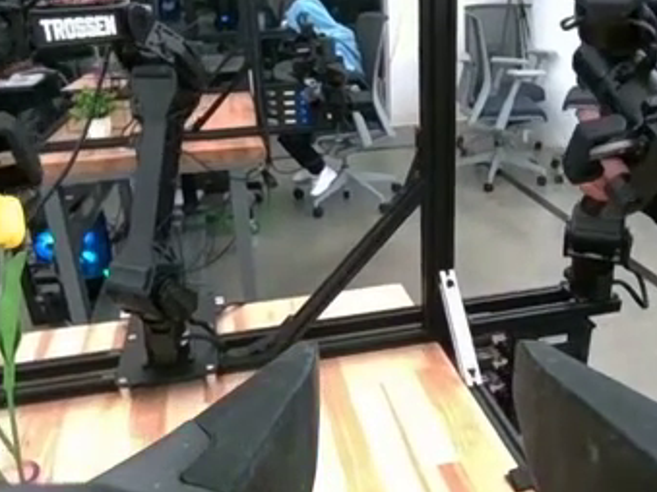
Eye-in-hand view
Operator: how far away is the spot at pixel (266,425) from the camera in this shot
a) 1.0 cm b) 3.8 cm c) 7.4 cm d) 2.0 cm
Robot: c
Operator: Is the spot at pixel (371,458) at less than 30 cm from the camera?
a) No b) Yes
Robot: a
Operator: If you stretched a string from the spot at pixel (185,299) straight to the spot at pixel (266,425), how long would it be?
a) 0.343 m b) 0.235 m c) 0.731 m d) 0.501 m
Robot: c
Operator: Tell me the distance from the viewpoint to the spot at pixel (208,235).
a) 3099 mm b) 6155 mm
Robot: a
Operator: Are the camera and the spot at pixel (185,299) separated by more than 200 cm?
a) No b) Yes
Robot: a
